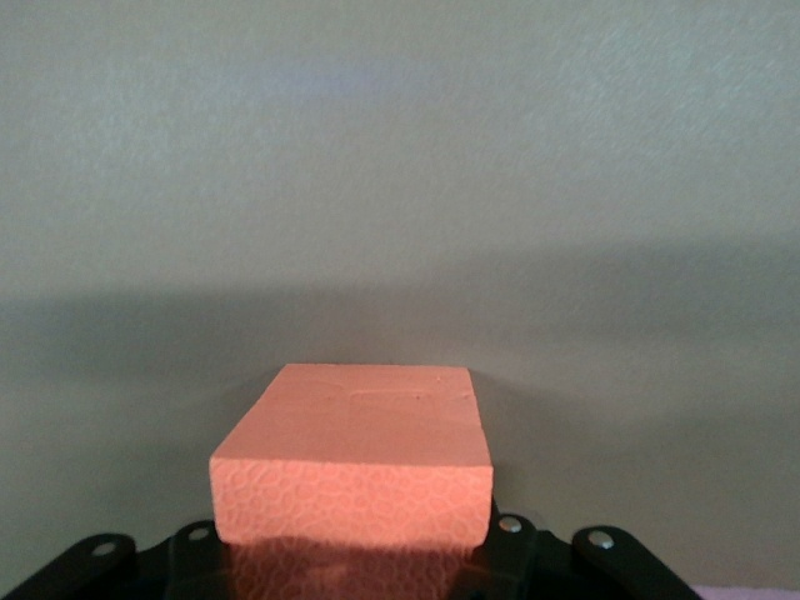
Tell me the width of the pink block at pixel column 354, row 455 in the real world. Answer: about 6 cm
